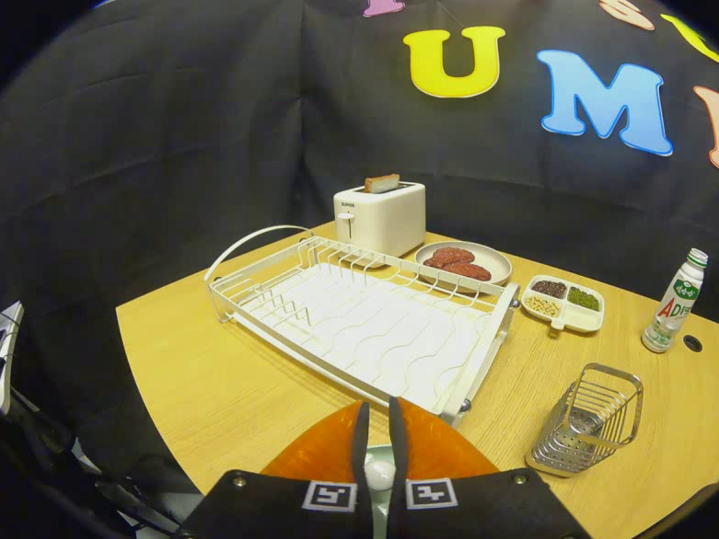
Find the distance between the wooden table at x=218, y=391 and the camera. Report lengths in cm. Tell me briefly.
It's 32.4 cm away.

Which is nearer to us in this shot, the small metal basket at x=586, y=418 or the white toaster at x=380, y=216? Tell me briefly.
The small metal basket.

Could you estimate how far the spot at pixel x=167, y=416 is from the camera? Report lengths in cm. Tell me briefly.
27.6 cm from the camera.

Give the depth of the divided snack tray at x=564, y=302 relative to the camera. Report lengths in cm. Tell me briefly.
The depth is 42.7 cm.

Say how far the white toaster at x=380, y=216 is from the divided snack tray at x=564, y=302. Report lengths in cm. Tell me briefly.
Around 37.5 cm, point to point.

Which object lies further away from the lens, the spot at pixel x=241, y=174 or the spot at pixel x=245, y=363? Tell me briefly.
The spot at pixel x=241, y=174 sits farther back.

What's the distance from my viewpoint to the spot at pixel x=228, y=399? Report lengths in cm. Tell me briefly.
Somewhere near 31.2 cm.

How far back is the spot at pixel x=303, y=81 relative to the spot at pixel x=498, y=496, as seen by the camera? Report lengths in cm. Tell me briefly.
The spot at pixel x=303, y=81 sits 84.3 cm further back.

